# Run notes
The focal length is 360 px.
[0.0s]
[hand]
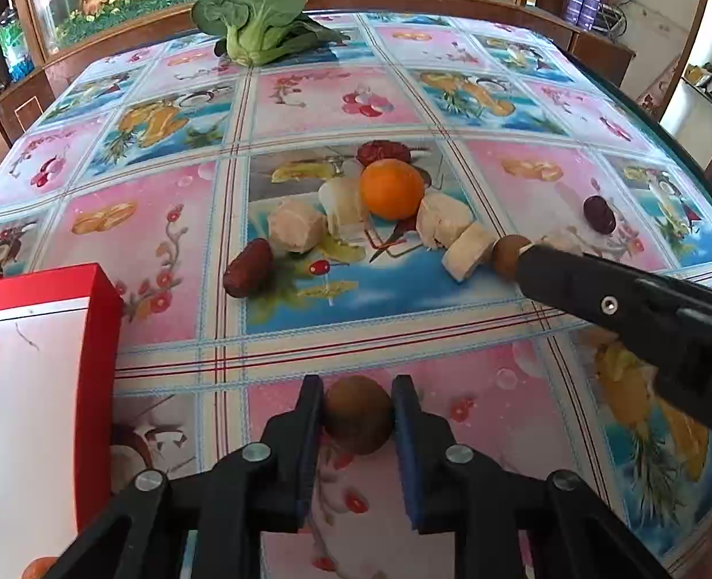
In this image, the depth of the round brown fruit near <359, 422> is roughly 10.2 cm.
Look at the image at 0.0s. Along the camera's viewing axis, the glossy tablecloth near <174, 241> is 16.9 cm out.
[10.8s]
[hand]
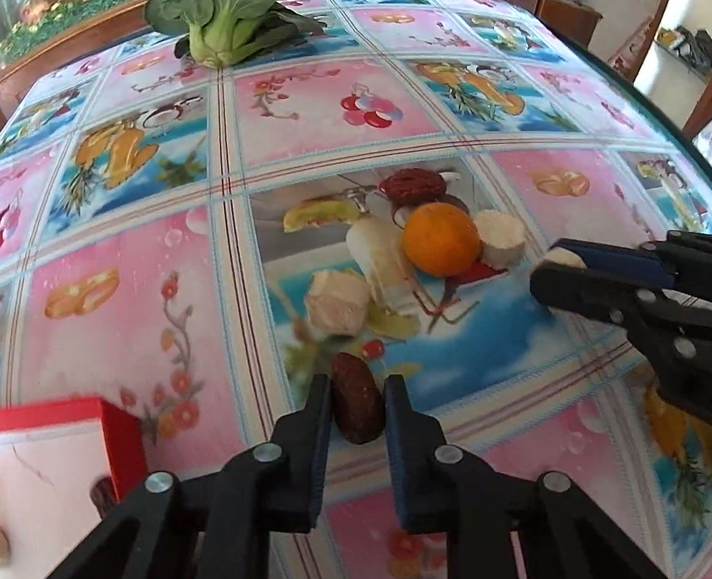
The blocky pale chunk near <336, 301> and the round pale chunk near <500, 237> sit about 7.8 cm from each other.
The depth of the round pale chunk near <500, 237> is 14.7 cm.
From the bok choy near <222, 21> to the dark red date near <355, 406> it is 30.2 cm.
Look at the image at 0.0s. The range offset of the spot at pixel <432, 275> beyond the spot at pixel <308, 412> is 6.8 cm.
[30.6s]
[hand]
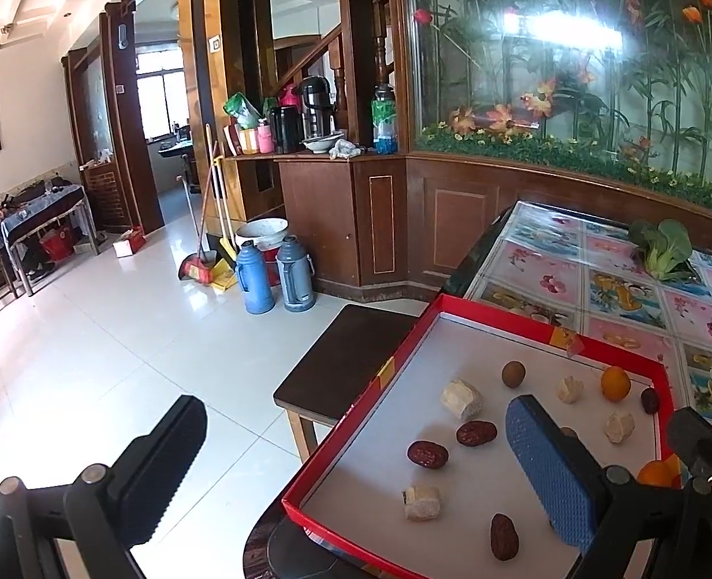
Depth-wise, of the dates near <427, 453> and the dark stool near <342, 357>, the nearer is the dates.
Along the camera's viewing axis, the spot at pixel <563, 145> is 116.1 cm out.
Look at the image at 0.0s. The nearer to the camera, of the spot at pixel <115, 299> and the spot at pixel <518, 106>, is the spot at pixel <115, 299>.
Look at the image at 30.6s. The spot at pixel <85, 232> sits 275.5 cm from the camera.
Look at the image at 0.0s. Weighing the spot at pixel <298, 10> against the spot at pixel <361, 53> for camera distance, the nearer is the spot at pixel <298, 10>.
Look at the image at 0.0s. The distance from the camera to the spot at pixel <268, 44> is 29.0 cm.
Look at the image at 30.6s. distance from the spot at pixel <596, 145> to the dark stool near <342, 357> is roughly 127.3 cm
